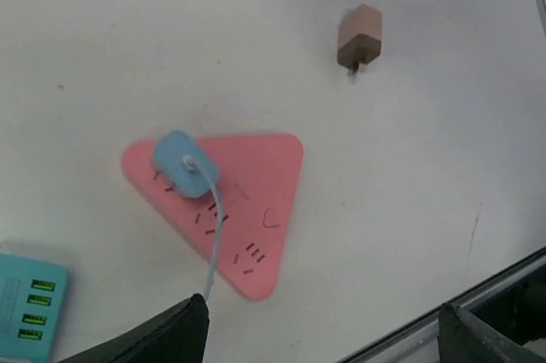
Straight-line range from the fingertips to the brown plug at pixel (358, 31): 36.9 cm.
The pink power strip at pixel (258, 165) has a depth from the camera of 38.0 cm.
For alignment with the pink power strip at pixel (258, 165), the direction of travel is left.
